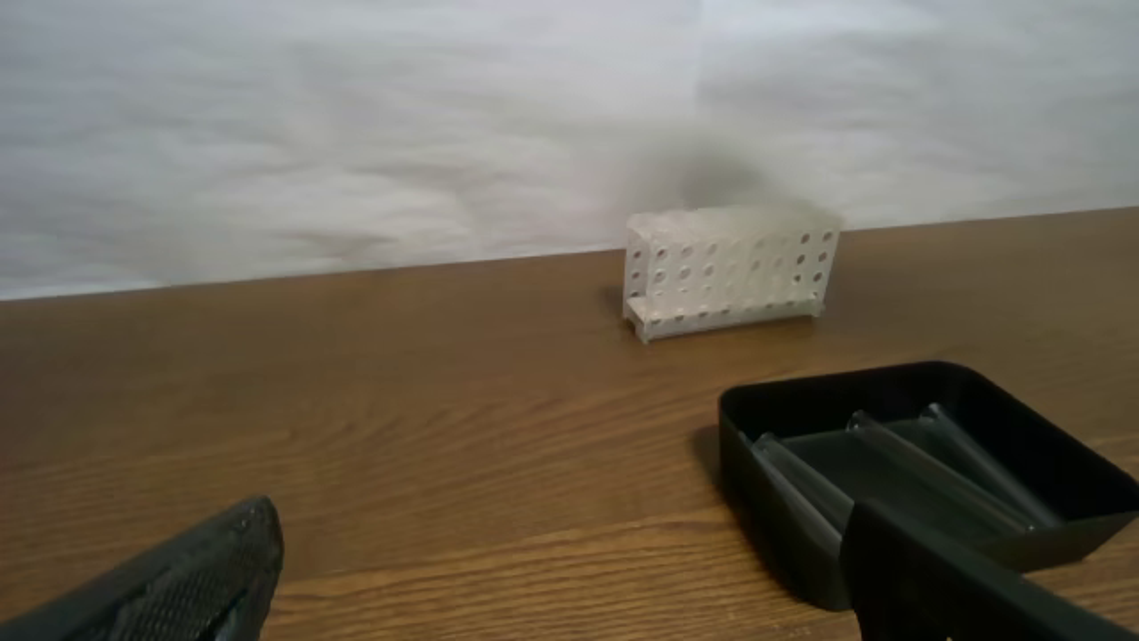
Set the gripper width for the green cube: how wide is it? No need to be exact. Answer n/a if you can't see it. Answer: n/a
